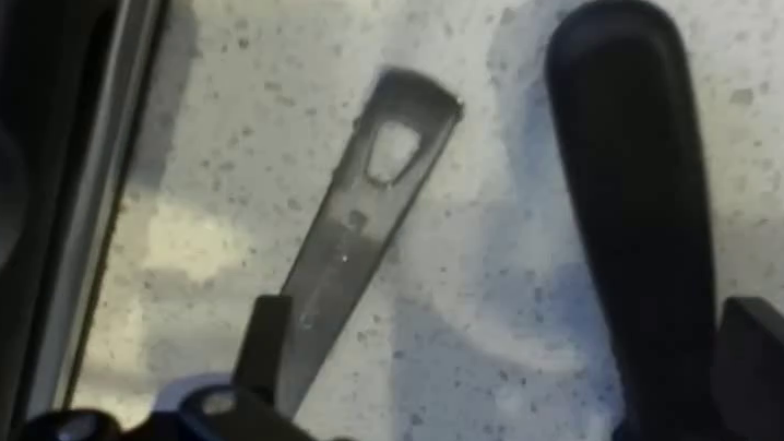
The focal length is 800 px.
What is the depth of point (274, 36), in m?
0.187
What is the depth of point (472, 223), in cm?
20.3
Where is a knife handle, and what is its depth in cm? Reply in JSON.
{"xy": [617, 57], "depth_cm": 16.7}
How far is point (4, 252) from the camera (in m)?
0.178
